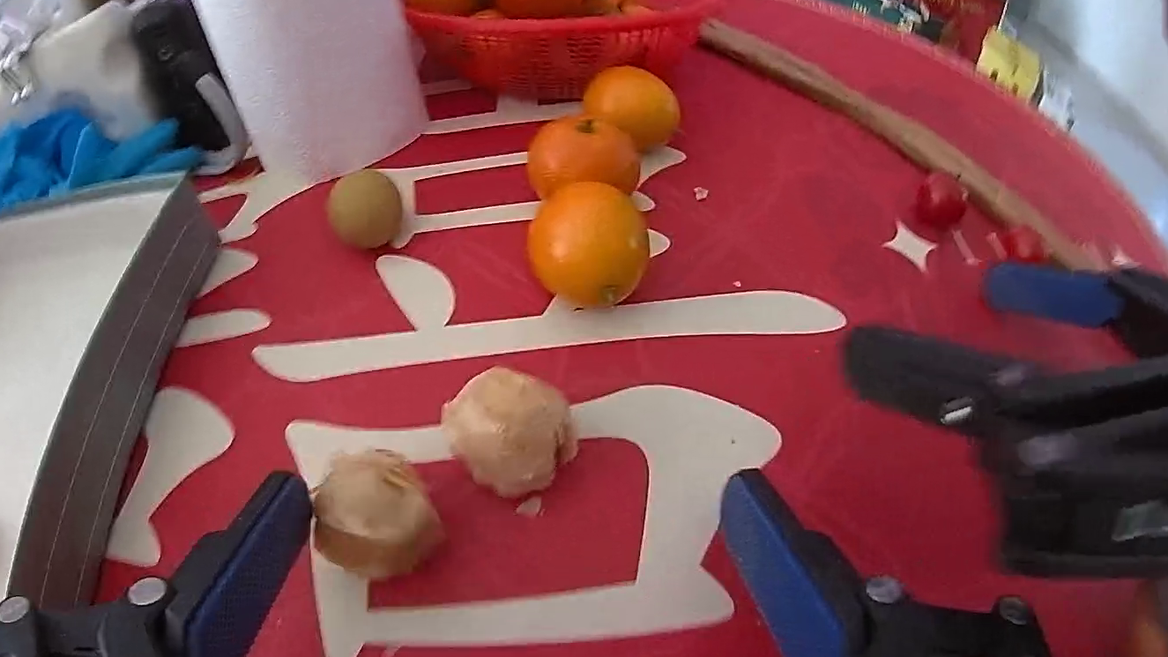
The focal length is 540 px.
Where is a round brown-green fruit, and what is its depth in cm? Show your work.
Pixel: (362, 205)
Edge pixels: (364, 170), (364, 249)
Size in the image = 249 - 170 = 79 px
Physical size ≈ 2.7 cm
Distance from the camera = focal length × physical size / size in the image = 540 × 2.7 / 79 = 18.5 cm
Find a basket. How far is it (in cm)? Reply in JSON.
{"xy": [519, 57], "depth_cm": 19.9}
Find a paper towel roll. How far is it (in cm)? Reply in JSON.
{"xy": [299, 10], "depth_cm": 15.4}
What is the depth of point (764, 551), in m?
0.085
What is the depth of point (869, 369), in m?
0.097
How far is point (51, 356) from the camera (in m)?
0.162
